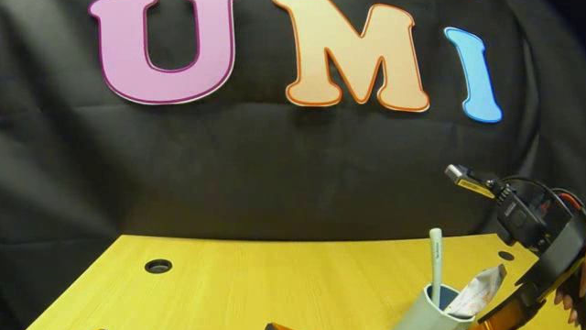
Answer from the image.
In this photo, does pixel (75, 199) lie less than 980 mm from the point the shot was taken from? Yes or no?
Yes

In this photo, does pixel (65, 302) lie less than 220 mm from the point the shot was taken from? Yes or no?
No

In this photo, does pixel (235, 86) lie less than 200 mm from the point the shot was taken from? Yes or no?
No

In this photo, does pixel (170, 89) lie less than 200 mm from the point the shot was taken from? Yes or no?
No

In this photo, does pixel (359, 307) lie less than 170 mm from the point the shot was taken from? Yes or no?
No

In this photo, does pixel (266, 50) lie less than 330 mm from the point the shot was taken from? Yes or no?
No

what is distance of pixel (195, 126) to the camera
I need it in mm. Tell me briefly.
Pixel (195, 126) sits about 541 mm away.

